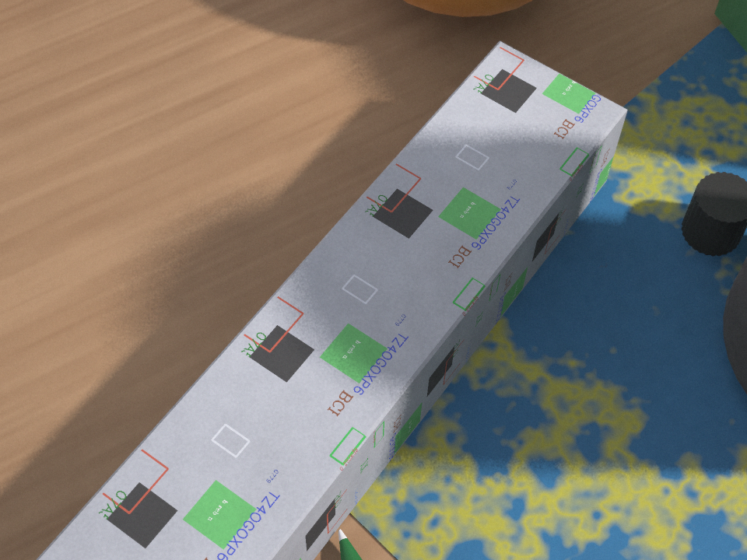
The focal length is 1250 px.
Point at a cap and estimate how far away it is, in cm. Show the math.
Position in the image: (717, 214)
Endpoints: (702, 253), (734, 175)
Apparent size = sqrt((734 - 702)^2 + (253 - 175)^2) = 84 px
Actual size: about 2.4 cm
Distance = focal length * actual size / apparent size = 1250 * 2.4 / 84 = 35.7 cm
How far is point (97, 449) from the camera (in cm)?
33.3
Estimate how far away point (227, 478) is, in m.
0.291
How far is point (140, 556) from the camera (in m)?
0.281
